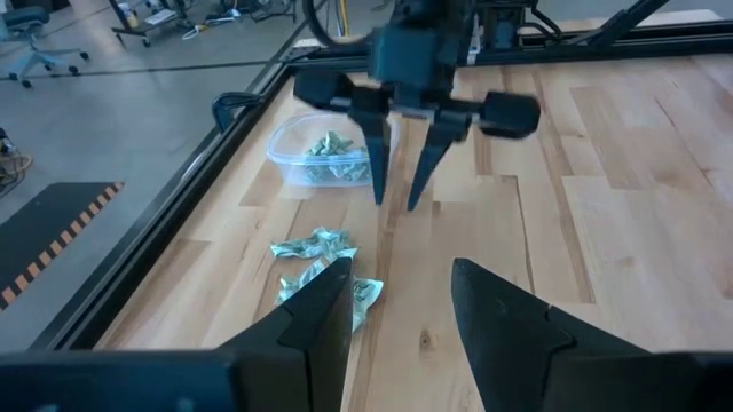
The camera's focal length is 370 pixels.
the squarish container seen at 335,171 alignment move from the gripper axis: Left: 5.0 centimetres, then down: 4.4 centimetres.
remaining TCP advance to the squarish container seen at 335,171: 30.1 centimetres.
